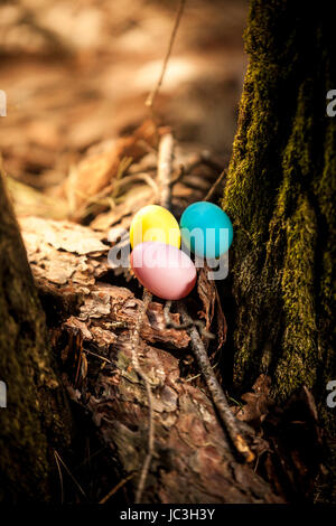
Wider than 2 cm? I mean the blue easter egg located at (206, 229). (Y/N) Y
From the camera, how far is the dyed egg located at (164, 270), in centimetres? 27.9 cm
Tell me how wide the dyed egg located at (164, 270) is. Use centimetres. 3.9 cm
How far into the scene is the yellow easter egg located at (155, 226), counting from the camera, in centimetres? 30.9 cm
